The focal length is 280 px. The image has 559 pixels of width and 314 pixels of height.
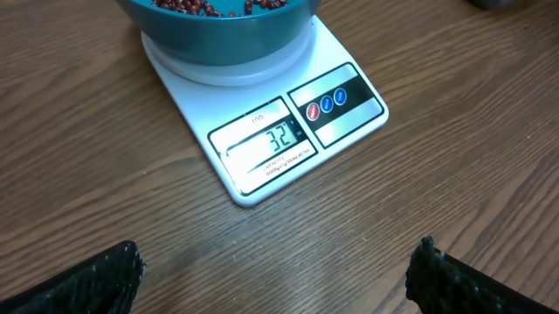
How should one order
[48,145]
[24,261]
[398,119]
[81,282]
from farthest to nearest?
[398,119] → [48,145] → [24,261] → [81,282]

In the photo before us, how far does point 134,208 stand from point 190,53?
11.8 centimetres

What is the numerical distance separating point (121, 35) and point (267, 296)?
0.259 meters

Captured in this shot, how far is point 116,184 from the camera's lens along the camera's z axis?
0.211 metres

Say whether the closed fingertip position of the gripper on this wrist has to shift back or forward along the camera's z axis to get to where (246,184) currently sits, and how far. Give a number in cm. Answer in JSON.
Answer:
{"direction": "forward", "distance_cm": 11.0}

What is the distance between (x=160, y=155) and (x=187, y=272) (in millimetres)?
91

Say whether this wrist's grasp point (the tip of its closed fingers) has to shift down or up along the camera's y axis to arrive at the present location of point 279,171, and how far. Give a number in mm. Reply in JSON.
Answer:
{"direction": "up", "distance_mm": 24}

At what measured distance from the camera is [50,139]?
0.219m

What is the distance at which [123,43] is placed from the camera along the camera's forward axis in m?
0.257

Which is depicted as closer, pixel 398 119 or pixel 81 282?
pixel 81 282

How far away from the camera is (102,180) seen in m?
0.211

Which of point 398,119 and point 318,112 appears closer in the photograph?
point 318,112

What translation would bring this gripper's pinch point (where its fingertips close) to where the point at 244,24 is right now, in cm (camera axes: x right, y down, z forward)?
(-1.9, -10.6, 5.8)

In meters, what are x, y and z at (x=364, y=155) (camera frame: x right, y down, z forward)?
(0.071, -0.002, 0.241)

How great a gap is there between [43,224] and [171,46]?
0.504 ft

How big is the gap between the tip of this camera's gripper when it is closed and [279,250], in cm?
11.7

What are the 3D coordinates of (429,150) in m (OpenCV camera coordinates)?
(0.131, -0.007, 0.250)

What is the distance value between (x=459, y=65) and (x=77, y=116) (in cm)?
36.1

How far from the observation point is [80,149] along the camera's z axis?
0.218m

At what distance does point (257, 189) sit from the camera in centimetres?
20.6

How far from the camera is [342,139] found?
22.8 centimetres

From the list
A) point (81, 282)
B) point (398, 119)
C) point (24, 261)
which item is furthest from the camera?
point (398, 119)

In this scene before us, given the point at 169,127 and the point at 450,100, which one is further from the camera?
the point at 450,100

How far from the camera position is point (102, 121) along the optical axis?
8.98 inches

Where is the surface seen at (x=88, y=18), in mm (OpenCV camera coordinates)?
(-181, -131, 264)

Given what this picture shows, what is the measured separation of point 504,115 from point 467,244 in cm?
13.9

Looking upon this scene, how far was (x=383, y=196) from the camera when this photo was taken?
23.0 centimetres
